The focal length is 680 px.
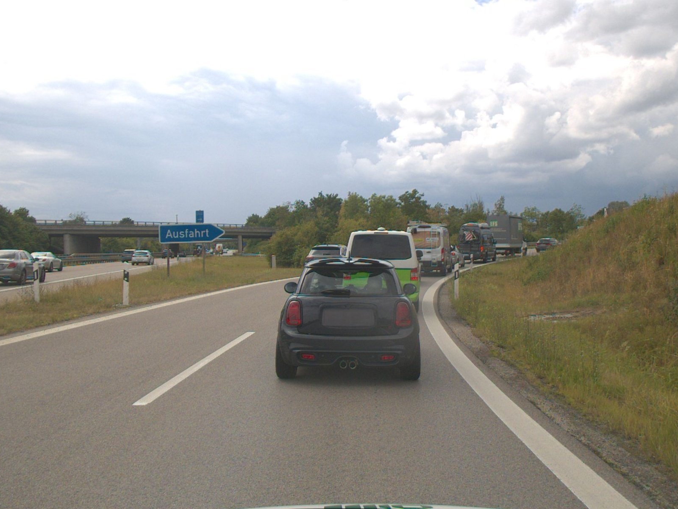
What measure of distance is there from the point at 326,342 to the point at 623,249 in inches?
607

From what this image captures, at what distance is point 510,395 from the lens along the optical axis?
734 cm

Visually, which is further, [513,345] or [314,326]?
[513,345]

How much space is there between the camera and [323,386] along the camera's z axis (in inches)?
306

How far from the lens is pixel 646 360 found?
11240mm

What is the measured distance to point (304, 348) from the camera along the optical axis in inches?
306

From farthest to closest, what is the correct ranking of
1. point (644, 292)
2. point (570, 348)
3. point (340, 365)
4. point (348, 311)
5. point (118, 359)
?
1. point (644, 292)
2. point (570, 348)
3. point (118, 359)
4. point (340, 365)
5. point (348, 311)

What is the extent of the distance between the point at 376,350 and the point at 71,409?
10.6 ft

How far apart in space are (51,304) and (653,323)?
14.4 metres

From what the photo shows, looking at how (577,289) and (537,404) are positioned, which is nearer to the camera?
(537,404)

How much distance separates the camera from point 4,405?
670cm

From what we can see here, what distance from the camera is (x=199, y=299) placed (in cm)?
1982

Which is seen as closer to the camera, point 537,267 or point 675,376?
point 675,376

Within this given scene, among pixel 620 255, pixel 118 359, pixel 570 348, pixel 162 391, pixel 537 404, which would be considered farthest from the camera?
pixel 620 255

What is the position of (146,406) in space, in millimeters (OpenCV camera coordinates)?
(-1898, 1430, 6769)

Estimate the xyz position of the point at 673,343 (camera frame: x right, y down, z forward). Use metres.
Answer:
(5.43, 1.38, 11.10)

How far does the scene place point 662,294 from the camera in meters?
14.6

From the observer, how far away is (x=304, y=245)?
233 ft

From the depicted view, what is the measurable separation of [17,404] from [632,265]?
16.0m

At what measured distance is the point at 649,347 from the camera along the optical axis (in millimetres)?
11625

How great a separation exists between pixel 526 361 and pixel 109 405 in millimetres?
5694

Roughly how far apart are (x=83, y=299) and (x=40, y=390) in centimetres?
1188

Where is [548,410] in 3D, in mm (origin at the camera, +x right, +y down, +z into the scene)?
(2102, 1492, 6862)
